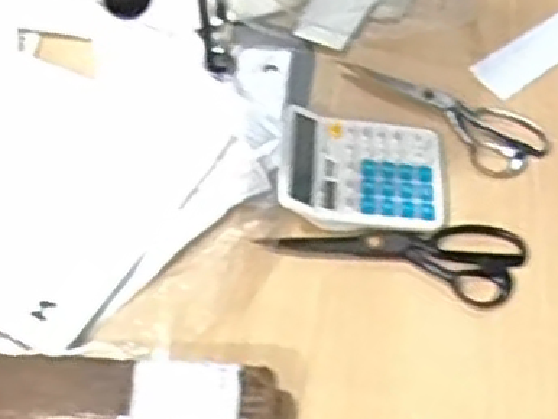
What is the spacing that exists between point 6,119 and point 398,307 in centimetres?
42.1

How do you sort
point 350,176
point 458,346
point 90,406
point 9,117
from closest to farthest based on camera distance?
point 90,406, point 458,346, point 350,176, point 9,117

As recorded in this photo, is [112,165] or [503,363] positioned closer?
[503,363]

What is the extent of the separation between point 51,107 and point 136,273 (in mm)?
227

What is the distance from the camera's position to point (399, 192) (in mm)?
812

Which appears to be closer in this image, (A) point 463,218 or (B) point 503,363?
(B) point 503,363

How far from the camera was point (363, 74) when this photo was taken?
0.931 m

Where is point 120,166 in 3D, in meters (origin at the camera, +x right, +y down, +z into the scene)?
(-0.144, -0.039, 0.868)

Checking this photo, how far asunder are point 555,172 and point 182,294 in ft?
1.131

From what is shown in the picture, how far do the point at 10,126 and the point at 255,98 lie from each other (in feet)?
0.767

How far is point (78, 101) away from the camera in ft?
3.059

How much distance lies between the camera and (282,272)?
786 mm

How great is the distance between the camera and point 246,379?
0.678m

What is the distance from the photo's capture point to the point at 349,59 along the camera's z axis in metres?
0.945

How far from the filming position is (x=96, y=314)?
2.537ft

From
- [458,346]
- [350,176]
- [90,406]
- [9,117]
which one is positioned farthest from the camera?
[9,117]

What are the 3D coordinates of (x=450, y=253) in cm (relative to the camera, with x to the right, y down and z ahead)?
(14.4, 3.7, 78.8)

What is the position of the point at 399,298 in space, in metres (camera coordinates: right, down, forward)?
(0.098, 0.072, 0.768)

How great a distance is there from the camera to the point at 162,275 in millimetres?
795

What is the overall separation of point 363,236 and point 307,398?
0.148m

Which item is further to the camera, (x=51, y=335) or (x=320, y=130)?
(x=320, y=130)

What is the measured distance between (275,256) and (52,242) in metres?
0.190

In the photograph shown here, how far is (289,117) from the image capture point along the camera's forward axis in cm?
84.8
